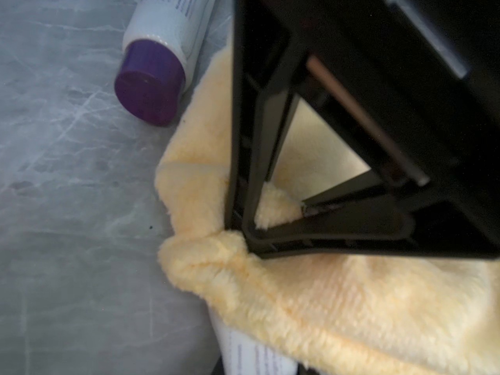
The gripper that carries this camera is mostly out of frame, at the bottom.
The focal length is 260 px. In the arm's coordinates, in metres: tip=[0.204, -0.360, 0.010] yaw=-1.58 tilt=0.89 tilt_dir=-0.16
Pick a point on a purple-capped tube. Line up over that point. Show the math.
Purple-capped tube: pixel (151, 81)
Where the gripper would land: (268, 367)
Offset right in the image ≈ -0.053 m
Offset up in the image ≈ 0.101 m
Image right, in the arm's axes = (cos(yaw), sin(yaw)) = (cos(-1.58), sin(-1.58)) = (-0.009, -1.000)
Image up, in the arm's axes = (-sin(yaw), cos(yaw)) = (1.000, -0.009)
Move = offset right × image right + offset up × image up = -0.053 × (-0.009, -1.000) + 0.101 × (1.000, -0.009) = (0.101, 0.052) m
Goal = tip + move = (0.204, -0.360) + (0.101, 0.052) = (0.305, -0.308) m
Length of the move = √(0.101² + 0.052²) = 0.114 m
Lined up already (within 0.02 m)? 0.114 ≥ 0.02, so no
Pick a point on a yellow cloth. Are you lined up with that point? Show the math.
Yellow cloth: pixel (365, 312)
Where the gripper would land: (268, 367)
Offset right in the image ≈ 0.024 m
Offset up in the image ≈ 0.015 m
Image right, in the arm's axes = (cos(yaw), sin(yaw)) = (cos(-1.58), sin(-1.58)) = (-0.009, -1.000)
Image up, in the arm's axes = (-sin(yaw), cos(yaw)) = (1.000, -0.009)
Move = offset right × image right + offset up × image up = 0.024 × (-0.009, -1.000) + 0.015 × (1.000, -0.009) = (0.015, -0.024) m
Goal = tip + move = (0.204, -0.360) + (0.015, -0.024) = (0.219, -0.384) m
Length of the move = √(0.015² + (-0.024)²) = 0.028 m
Lined up (within 0.02 m)? 0.028 ≥ 0.02, so no
